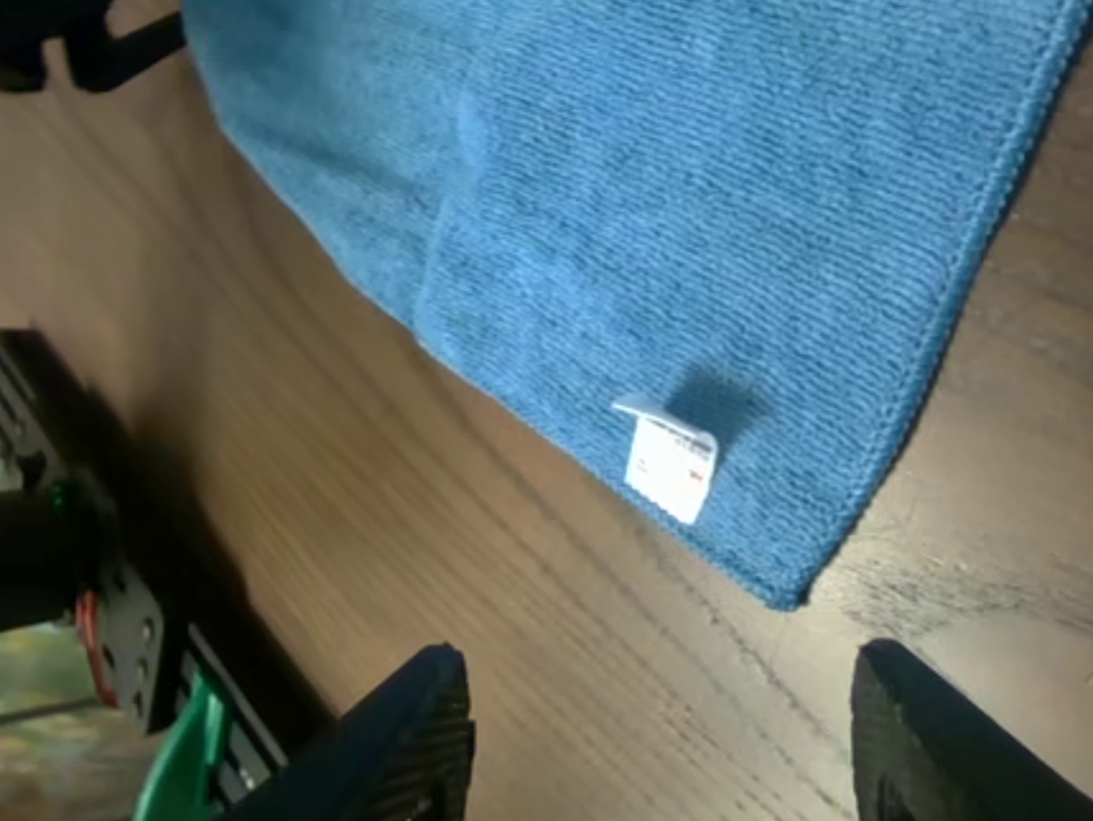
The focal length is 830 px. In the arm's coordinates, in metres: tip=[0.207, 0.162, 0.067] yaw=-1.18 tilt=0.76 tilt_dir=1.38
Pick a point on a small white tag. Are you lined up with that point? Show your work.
Small white tag: pixel (671, 450)
Going straight down, the gripper lands at: (916, 574)
Gap right in the picture ≈ -0.055 m
Gap up in the picture ≈ 0.021 m
Picture right, in the arm's axes = (cos(yaw), sin(yaw)) = (cos(-1.18), sin(-1.18)) = (0.381, -0.925)
Picture up, in the arm's axes = (-sin(yaw), cos(yaw)) = (0.925, 0.381)
Move = gap right × picture right + gap up × picture up = -0.055 × (0.381, -0.925) + 0.021 × (0.925, 0.381) = (-0.002, 0.059) m
Target = tip + move = (0.207, 0.162) + (-0.002, 0.059) = (0.205, 0.221) m
Length of the move = √((-0.002)² + 0.059²) = 0.059 m
Lined up (within 0.02 m)? 0.059 ≥ 0.02, so no
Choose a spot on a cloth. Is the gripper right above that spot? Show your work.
Cloth: pixel (648, 161)
Going straight down, the gripper lands at: (916, 574)
Gap right in the picture ≈ -0.063 m
Gap up in the picture ≈ 0.086 m
Picture right, in the arm's axes = (cos(yaw), sin(yaw)) = (cos(-1.18), sin(-1.18)) = (0.381, -0.925)
Picture up, in the arm's axes = (-sin(yaw), cos(yaw)) = (0.925, 0.381)
Move = gap right × picture right + gap up × picture up = -0.063 × (0.381, -0.925) + 0.086 × (0.925, 0.381) = (0.056, 0.091) m
Target = tip + move = (0.207, 0.162) + (0.056, 0.091) = (0.263, 0.253) m
Length of the move = √(0.056² + 0.091²) = 0.107 m
Lined up (within 0.02 m)? 0.107 ≥ 0.02, so no
